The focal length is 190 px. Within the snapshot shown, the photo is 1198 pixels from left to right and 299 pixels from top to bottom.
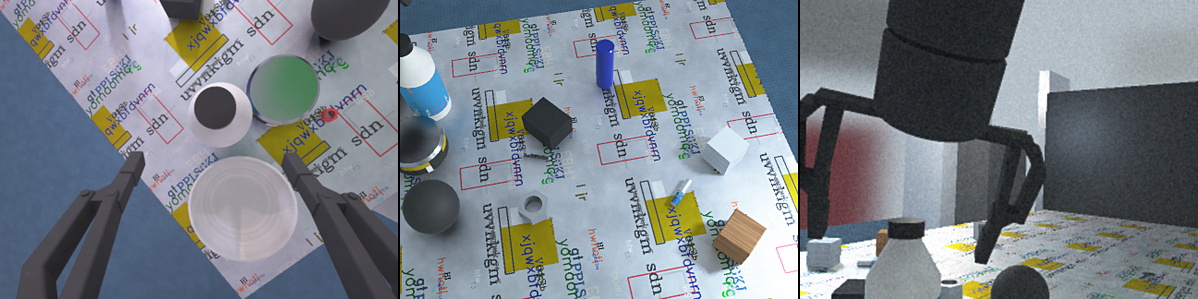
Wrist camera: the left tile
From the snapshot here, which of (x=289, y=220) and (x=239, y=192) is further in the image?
(x=239, y=192)

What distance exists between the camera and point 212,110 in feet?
0.451

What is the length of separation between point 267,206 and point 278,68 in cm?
18.2

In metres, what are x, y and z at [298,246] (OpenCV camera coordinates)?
(0.140, 0.137, 0.274)

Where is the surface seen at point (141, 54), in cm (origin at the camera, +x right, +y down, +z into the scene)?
(-8.8, -14.5, 29.8)

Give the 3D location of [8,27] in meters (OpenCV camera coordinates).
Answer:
(-1.253, -0.797, 1.276)

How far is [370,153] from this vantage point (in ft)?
0.829

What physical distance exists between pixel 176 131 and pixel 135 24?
0.174 meters

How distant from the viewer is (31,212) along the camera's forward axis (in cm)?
132.3

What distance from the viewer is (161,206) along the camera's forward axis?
116.0 centimetres

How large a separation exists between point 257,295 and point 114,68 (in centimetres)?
131.4

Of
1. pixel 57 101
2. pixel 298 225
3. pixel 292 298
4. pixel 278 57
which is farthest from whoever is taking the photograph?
pixel 57 101

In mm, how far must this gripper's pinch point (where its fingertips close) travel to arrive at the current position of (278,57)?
165

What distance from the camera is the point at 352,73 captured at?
251 millimetres

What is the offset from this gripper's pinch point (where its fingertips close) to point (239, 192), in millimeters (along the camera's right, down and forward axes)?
(47, 55, 128)

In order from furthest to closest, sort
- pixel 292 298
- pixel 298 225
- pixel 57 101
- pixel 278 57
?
pixel 57 101 > pixel 292 298 > pixel 298 225 > pixel 278 57

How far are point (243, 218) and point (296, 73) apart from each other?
20.4 centimetres

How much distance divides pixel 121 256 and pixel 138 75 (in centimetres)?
127.3

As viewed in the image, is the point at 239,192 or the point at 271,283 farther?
the point at 271,283

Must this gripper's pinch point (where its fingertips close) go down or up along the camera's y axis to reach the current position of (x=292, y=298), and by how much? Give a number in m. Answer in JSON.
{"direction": "down", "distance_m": 0.803}

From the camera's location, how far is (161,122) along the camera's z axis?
29.8 centimetres

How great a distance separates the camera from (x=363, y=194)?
257mm

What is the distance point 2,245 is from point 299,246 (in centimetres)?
197.2

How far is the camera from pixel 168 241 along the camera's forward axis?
1.164m

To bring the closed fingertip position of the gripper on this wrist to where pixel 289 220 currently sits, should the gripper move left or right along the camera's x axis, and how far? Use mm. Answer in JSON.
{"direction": "right", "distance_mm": 105}

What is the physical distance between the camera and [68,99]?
1.228m
